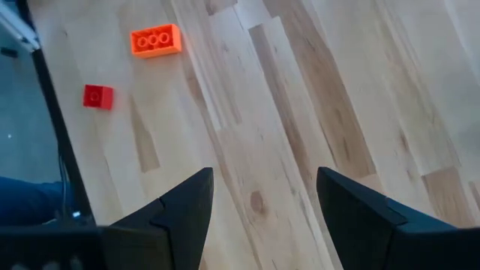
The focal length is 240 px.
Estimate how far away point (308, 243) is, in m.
0.311
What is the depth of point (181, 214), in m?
0.066
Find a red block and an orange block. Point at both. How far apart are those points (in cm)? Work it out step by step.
Red block: at (99, 93), depth ≈ 34.3 cm
Orange block: at (155, 41), depth ≈ 33.6 cm
Difference across the image ≈ 10.8 cm
Depth difference = 34.3 − 33.6 = 0.7 cm
Straight-line distance = √(difference across the image² + depth difference²) = √(10.8² + 0.7²) = 10.8 cm
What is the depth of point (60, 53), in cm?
38.0
